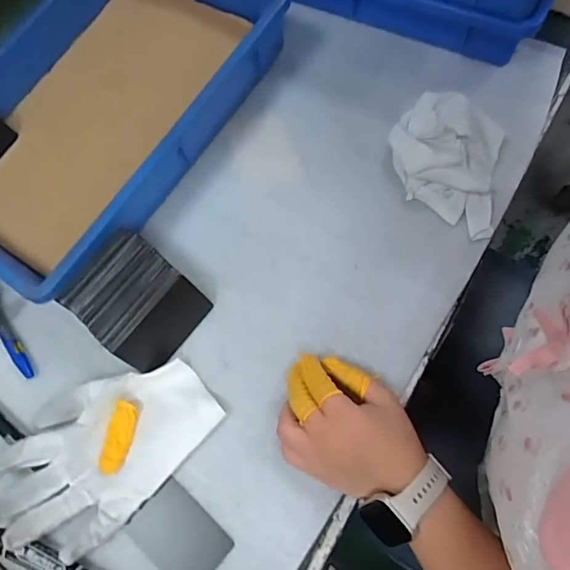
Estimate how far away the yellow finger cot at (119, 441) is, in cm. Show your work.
Opposite edges: (129, 400), (109, 474)
Actual size ~ 6.5 cm
Size in the image = sqrt((129 - 109)**2 + (474 - 400)**2) = 77 px
Focal length ~ 470 px
Distance = focal length * actual size / size in the image = 470 * 6.5 / 77 = 39.7 cm
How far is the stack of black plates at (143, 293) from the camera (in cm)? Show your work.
Opposite edges: (91, 263), (180, 346)
Actual size ~ 10.7 cm
Size in the image = sqrt((180 - 91)**2 + (346 - 263)**2) = 122 px
Distance = focal length * actual size / size in the image = 470 * 10.7 / 122 = 41.2 cm
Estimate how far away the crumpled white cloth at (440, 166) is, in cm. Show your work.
Opposite edges: (451, 92), (451, 225)
Actual size ~ 12.6 cm
Size in the image = 225 - 92 = 133 px
Distance = focal length * actual size / size in the image = 470 * 12.6 / 133 = 44.5 cm
